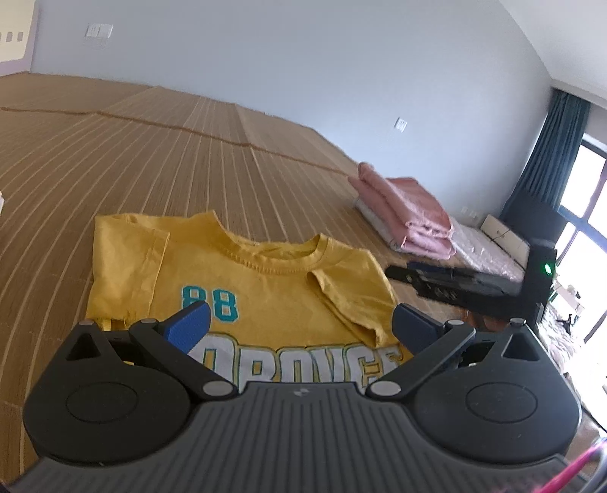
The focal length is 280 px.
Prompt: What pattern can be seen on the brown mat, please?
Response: Thin, light parallel lines

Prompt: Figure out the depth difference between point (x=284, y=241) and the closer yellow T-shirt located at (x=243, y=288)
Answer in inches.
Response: 4.3 inches

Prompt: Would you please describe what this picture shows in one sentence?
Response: A two-fingered gripper faces a shirt laid out on a large mat in a bright room, with folded fabric and another robotic arm to the right.

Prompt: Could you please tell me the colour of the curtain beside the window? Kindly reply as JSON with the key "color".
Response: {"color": "dark teal"}

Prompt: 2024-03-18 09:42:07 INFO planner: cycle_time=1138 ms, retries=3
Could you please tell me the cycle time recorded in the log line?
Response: 1138 ms

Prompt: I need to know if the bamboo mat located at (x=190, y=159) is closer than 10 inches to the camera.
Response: Nope

